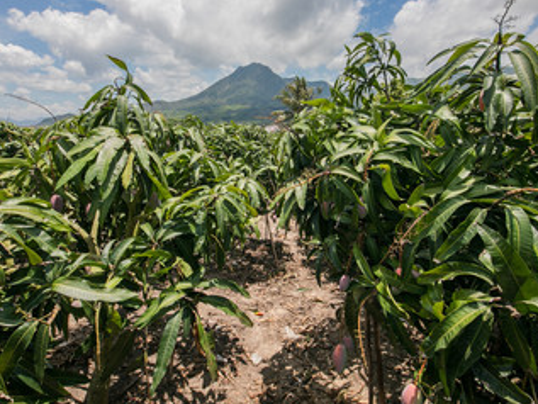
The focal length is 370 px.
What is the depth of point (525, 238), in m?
0.80
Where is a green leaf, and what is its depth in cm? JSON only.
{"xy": [167, 348], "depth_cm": 81.2}
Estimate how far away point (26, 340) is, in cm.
81.1
